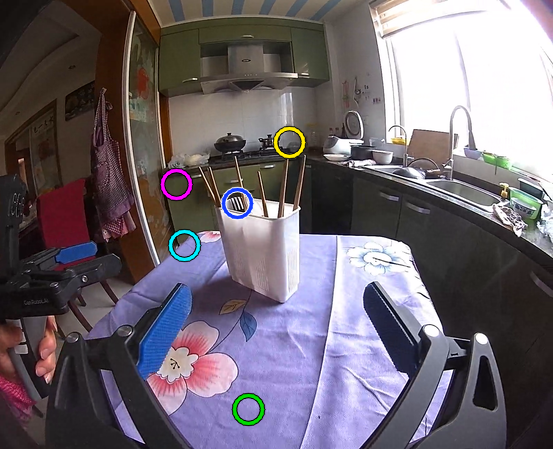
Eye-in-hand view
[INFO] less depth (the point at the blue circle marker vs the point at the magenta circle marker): The point at the blue circle marker
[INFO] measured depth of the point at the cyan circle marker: 57 centimeters
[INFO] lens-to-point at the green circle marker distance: 18 centimeters
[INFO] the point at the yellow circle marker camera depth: 238 centimeters
